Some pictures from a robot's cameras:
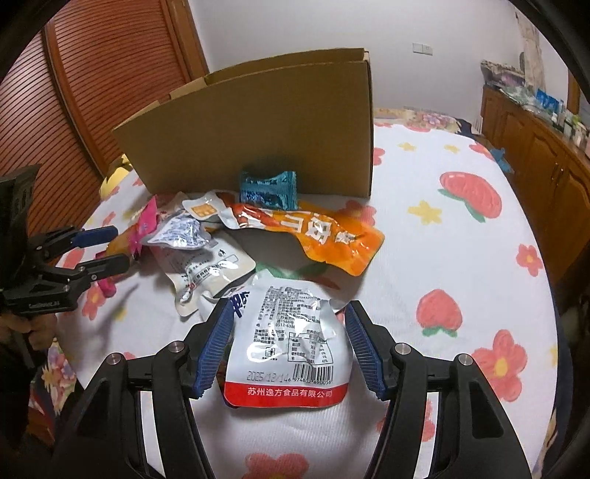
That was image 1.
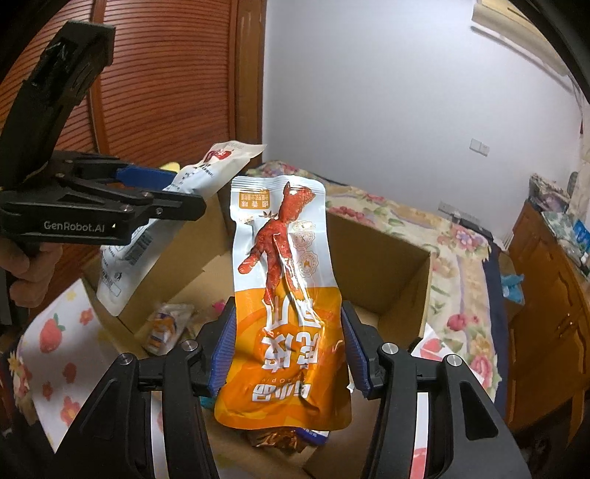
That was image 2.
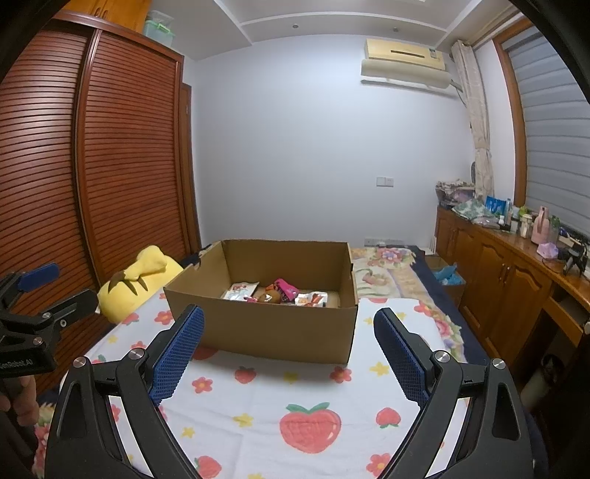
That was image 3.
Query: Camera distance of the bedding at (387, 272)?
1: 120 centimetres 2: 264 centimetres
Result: 1
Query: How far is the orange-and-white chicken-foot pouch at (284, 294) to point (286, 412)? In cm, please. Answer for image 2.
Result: 6 centimetres.
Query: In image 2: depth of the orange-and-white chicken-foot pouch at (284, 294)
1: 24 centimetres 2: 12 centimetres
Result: 2
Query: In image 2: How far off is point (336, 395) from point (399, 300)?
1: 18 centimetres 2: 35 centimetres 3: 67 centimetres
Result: 1
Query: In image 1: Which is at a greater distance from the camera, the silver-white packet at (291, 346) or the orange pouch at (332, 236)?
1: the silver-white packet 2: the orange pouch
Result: 2
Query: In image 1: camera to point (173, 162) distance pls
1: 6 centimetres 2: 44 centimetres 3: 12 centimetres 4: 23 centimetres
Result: 4
